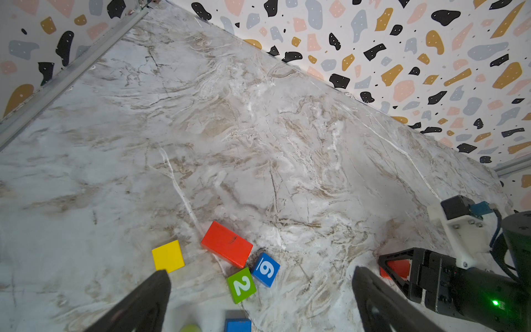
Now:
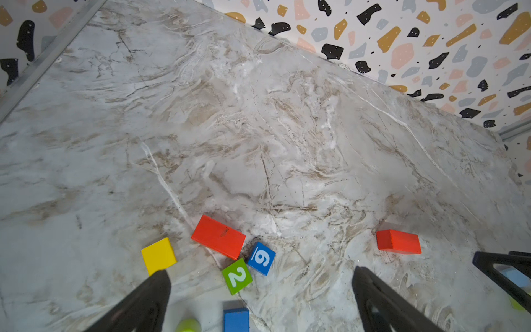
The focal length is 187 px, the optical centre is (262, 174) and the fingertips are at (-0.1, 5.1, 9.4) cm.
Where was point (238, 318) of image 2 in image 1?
[240, 328]
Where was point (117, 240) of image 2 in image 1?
[129, 238]
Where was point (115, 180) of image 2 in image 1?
[133, 181]
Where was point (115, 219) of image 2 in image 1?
[129, 218]
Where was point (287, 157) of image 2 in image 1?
[294, 173]
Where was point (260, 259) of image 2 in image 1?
[264, 270]
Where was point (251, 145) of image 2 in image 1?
[261, 160]
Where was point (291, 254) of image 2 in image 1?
[294, 269]
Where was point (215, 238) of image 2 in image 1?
[224, 245]
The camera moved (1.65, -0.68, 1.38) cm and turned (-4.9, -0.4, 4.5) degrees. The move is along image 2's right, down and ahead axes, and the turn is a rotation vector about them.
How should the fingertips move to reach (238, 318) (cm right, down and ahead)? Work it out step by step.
Same point in image 1: (240, 328)
Lens distortion: small
Corrected for the turn = (240, 328) rotated by (4.9, 0.4, -4.5) degrees = (253, 304)
Disparity in x = 253 - 238 = 15 px
Pixels from centre = 253 - 262 = -9 px
Depth = (focal length · move right - pixels from centre · move ahead) / disparity = (187 · 1.65 - (-9) · 1.38) / 15 = (308.55 - (-12.42)) / 15 = 320.97 / 15 = 21.4 cm
Right of the camera ≈ -2.7 cm
Down from the camera ≈ 15.3 cm
From the fingertips = (right, down, depth) - fingertips = (-2.7, 15.3, 21.4) - (-0.1, 5.1, 9.4) = (-2.6, 10.2, 12.0) cm
Between the fingers? no
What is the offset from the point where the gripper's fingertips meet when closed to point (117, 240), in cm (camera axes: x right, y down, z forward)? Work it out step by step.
Same point in image 1: (129, 238)
Lens distortion: small
Corrected for the turn = (129, 238) rotated by (4.9, 0.4, -4.5) degrees = (139, 230)
Disparity in x = 139 - 117 = 22 px
Pixels from centre = 139 - 262 = -123 px
Depth = (focal length · move right - pixels from centre · move ahead) / disparity = (187 · 1.65 - (-123) · 1.38) / 22 = (308.55 - (-169.74)) / 22 = 478.29 / 22 = 21.7 cm
Right of the camera ≈ -16.7 cm
Down from the camera ≈ 7.1 cm
From the fingertips = (right, down, depth) - fingertips = (-16.7, 7.1, 21.7) - (-0.1, 5.1, 9.4) = (-16.6, 2.0, 12.3) cm
Between the fingers? no
